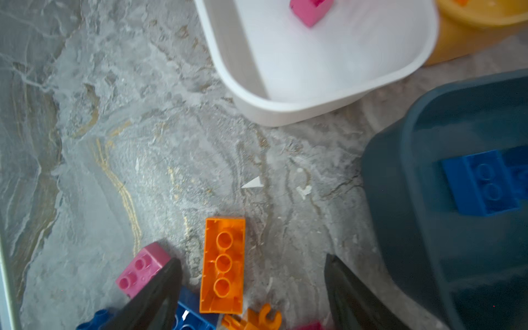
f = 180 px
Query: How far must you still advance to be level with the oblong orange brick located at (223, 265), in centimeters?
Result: 3.5 centimeters
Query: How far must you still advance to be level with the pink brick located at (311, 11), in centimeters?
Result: 16.1 centimeters
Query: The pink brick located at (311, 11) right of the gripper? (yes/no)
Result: Yes
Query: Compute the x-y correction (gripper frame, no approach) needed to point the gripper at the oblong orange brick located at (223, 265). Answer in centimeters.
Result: Left by 2.1 centimeters; down by 4.7 centimeters
